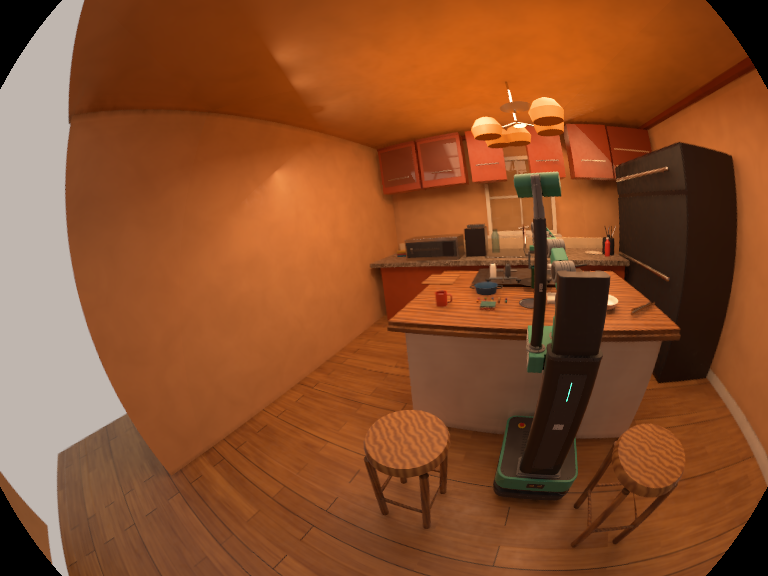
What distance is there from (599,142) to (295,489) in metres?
4.907

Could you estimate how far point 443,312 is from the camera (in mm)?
1639

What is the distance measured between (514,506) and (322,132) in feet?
13.034

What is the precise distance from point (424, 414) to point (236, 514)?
4.683ft

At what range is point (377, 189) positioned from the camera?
4.057 m

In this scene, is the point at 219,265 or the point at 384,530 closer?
the point at 384,530

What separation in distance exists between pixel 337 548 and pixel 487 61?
3.395 meters

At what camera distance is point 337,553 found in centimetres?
84.7

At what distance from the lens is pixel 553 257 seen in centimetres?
105.3

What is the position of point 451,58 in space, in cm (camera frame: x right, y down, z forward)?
(51.4, -174.7, 139.1)

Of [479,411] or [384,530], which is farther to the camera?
[479,411]

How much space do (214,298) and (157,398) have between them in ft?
3.082

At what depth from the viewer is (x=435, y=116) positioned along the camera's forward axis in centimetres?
268.0

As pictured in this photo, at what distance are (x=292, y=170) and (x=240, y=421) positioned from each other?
8.400ft

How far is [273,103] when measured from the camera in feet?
5.797

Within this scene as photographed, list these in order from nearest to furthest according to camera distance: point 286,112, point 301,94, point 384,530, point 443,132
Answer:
point 384,530 → point 301,94 → point 286,112 → point 443,132

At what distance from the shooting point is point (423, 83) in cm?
182.2

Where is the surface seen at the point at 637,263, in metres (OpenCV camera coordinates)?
(2.781, -0.269, 1.883)

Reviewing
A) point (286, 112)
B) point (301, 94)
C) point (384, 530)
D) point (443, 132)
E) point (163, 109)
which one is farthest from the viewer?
point (443, 132)

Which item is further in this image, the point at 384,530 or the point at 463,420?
the point at 463,420

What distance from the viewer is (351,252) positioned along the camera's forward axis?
11.395 feet

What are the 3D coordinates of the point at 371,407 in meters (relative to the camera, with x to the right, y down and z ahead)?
(-0.109, 1.047, 2.117)

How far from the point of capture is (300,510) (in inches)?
44.43
